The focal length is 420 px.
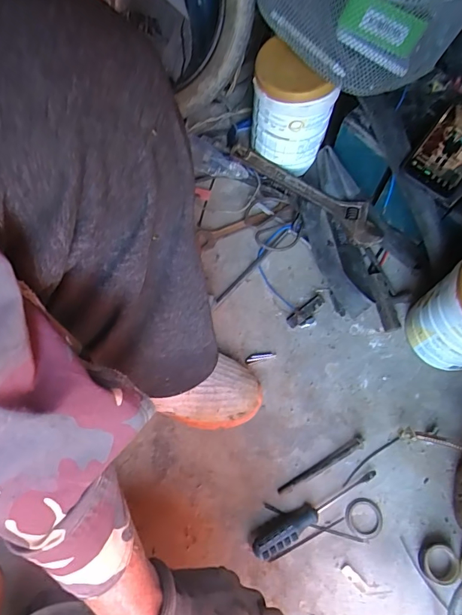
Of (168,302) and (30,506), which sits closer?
(30,506)

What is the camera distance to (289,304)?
666 millimetres

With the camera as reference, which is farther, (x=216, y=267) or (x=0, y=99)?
(x=216, y=267)

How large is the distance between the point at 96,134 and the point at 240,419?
1.508 ft

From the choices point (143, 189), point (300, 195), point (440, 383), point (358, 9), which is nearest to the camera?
point (143, 189)

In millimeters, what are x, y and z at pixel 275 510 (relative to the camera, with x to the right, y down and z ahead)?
(60, 274, 559)

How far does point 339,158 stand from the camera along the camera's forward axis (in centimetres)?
69.3

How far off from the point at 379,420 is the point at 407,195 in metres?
0.322

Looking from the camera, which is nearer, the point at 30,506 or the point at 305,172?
the point at 30,506

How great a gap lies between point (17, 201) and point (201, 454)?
0.467 m

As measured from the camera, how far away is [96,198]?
20.8 centimetres

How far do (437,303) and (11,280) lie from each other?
1.707 feet

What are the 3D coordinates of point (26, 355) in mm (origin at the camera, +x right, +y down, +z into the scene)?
(-103, 24, 213)

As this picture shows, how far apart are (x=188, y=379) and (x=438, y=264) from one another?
1.305 feet

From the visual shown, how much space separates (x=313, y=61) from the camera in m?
0.570

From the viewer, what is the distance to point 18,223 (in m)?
0.214

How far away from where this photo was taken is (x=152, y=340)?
1.310 feet

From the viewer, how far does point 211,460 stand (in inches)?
22.89

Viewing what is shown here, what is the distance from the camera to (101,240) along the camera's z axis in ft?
0.811

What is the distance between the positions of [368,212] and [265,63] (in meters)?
0.270

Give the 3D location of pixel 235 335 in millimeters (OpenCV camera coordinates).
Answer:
(7, 44, 651)

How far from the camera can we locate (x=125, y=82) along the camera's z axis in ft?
0.624

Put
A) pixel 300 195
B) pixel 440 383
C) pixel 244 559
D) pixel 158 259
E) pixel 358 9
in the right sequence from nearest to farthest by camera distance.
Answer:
1. pixel 158 259
2. pixel 358 9
3. pixel 244 559
4. pixel 440 383
5. pixel 300 195
